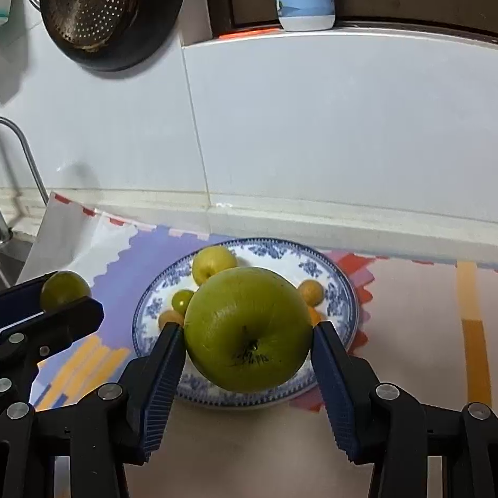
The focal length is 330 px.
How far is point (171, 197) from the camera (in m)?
0.440
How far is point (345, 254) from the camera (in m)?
0.362
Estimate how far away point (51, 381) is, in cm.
26.3
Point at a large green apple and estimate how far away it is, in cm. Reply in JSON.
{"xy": [247, 336], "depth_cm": 10.7}
